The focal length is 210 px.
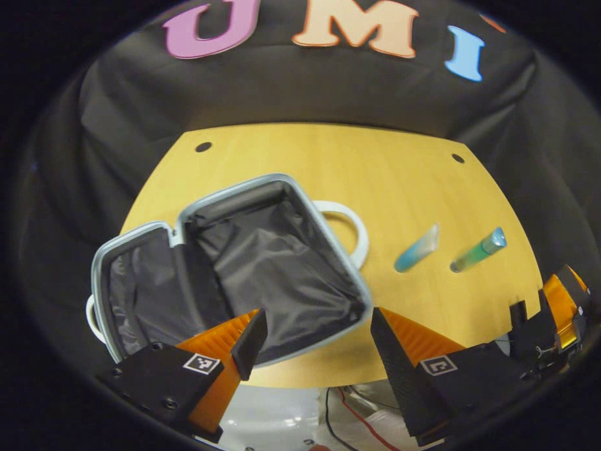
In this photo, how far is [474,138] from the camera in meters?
0.494

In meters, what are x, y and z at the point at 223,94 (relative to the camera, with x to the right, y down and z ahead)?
(-0.243, -0.442, 0.478)

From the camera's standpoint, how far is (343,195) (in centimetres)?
43.2

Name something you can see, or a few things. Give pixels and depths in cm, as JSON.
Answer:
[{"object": "tube", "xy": [418, 247], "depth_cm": 27.0}, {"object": "bottle", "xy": [477, 250], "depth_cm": 25.3}, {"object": "suitcase", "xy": [231, 271], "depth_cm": 32.2}, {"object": "table", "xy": [322, 160], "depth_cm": 50.3}]

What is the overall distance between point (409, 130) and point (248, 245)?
663mm

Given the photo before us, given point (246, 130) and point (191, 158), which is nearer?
point (191, 158)

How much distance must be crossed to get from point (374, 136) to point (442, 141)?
31.1 centimetres

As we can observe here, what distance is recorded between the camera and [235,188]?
0.351m

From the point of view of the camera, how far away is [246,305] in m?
0.292

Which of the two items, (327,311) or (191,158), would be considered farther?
(191,158)

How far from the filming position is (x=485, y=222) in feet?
1.271

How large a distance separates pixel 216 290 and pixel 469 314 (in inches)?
17.79

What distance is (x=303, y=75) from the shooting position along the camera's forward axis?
427 mm

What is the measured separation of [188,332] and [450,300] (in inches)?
17.25

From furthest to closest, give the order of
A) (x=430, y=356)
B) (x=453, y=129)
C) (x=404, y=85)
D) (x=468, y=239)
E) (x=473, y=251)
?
(x=453, y=129) > (x=404, y=85) > (x=468, y=239) > (x=473, y=251) > (x=430, y=356)

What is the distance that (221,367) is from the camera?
6.3cm

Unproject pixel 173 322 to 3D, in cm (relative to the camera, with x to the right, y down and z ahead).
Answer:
(-18.9, 15.6, 23.1)

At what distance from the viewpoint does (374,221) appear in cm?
39.3
